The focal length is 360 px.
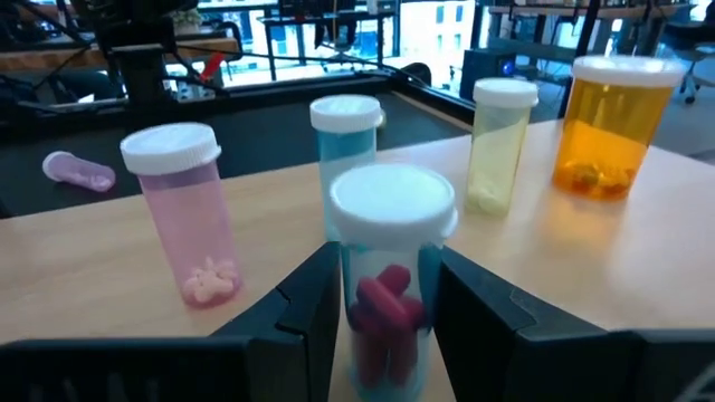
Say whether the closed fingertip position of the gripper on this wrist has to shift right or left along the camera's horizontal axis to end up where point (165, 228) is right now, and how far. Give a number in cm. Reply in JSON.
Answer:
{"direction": "left", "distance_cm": 7.4}

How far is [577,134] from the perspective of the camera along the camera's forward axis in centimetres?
18.7

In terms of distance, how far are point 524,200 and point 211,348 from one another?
0.20m

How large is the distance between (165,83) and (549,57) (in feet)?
9.80

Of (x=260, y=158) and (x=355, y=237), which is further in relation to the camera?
(x=260, y=158)

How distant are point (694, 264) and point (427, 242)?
141mm

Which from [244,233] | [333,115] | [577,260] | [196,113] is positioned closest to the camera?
[333,115]

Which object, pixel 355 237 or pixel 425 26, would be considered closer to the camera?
pixel 355 237

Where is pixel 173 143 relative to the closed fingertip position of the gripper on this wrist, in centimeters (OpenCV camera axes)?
(-6.6, -3.6, 0.1)

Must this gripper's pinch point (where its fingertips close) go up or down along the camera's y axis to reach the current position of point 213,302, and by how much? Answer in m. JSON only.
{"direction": "down", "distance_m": 0.021}

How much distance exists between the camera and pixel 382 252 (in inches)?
3.24

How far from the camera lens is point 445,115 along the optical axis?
18.61 inches

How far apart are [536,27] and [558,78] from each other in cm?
47.1

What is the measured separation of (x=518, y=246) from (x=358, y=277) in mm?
104

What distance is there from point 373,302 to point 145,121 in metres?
0.49

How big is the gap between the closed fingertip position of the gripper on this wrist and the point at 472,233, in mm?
78

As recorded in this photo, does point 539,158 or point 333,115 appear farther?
point 539,158

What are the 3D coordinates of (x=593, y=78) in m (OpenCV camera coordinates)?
(0.114, -0.057, 0.171)

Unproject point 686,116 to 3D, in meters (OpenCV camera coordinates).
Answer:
(2.414, -0.599, 2.612)

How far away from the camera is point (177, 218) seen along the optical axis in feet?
0.39

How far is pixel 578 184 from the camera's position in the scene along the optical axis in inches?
7.66

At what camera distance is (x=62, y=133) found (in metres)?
0.45

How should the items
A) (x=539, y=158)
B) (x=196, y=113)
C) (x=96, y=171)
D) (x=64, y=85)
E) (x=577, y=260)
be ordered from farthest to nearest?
(x=64, y=85) > (x=196, y=113) > (x=96, y=171) > (x=539, y=158) > (x=577, y=260)

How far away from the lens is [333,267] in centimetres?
8.6

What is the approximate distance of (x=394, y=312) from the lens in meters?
0.09

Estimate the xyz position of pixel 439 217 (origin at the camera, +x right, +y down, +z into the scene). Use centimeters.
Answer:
(1.9, 0.4, 8.0)

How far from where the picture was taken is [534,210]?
0.19m
